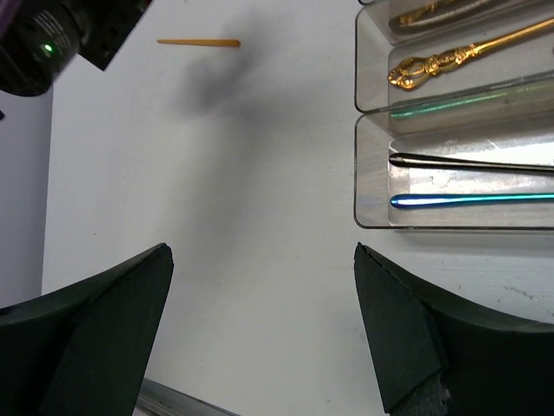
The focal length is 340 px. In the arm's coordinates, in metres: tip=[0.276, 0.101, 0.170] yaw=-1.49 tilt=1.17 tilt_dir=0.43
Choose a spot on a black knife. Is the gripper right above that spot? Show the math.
Black knife: pixel (467, 162)
Going straight down, the gripper lands at: (393, 258)
Offset right in the picture ≈ 0.060 m
Offset up in the picture ≈ 0.066 m
Picture right, in the arm's axes = (cos(yaw), sin(yaw)) = (cos(-1.49), sin(-1.49)) = (0.081, -0.997)
Picture up, in the arm's axes = (-sin(yaw), cos(yaw)) = (0.997, 0.081)
Move = offset right × picture right + offset up × picture up = 0.060 × (0.081, -0.997) + 0.066 × (0.997, 0.081) = (0.071, -0.054) m
Goal = tip + move = (0.276, 0.101) + (0.071, -0.054) = (0.347, 0.047) m
Distance to move = √(0.071² + (-0.054)²) = 0.089 m
Lined up (within 0.02 m)? 0.089 ≥ 0.02, so no
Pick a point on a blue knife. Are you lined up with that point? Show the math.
Blue knife: pixel (467, 199)
Going straight down, the gripper lands at: (393, 258)
Offset right in the picture ≈ 0.057 m
Offset up in the picture ≈ 0.039 m
Picture right, in the arm's axes = (cos(yaw), sin(yaw)) = (cos(-1.49), sin(-1.49)) = (0.081, -0.997)
Picture up, in the arm's axes = (-sin(yaw), cos(yaw)) = (0.997, 0.081)
Move = offset right × picture right + offset up × picture up = 0.057 × (0.081, -0.997) + 0.039 × (0.997, 0.081) = (0.044, -0.054) m
Goal = tip + move = (0.276, 0.101) + (0.044, -0.054) = (0.320, 0.047) m
Distance to move = √(0.044² + (-0.054)²) = 0.070 m
Lined up (within 0.02 m)? 0.070 ≥ 0.02, so no
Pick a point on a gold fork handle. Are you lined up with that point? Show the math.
Gold fork handle: pixel (433, 61)
Going straight down, the gripper lands at: (393, 258)
Offset right in the picture ≈ 0.042 m
Offset up in the picture ≈ 0.149 m
Picture right, in the arm's axes = (cos(yaw), sin(yaw)) = (cos(-1.49), sin(-1.49)) = (0.081, -0.997)
Picture up, in the arm's axes = (-sin(yaw), cos(yaw)) = (0.997, 0.081)
Move = offset right × picture right + offset up × picture up = 0.042 × (0.081, -0.997) + 0.149 × (0.997, 0.081) = (0.152, -0.030) m
Goal = tip + move = (0.276, 0.101) + (0.152, -0.030) = (0.428, 0.071) m
Distance to move = √(0.152² + (-0.030)²) = 0.155 m
Lined up (within 0.02 m)? 0.155 ≥ 0.02, so no
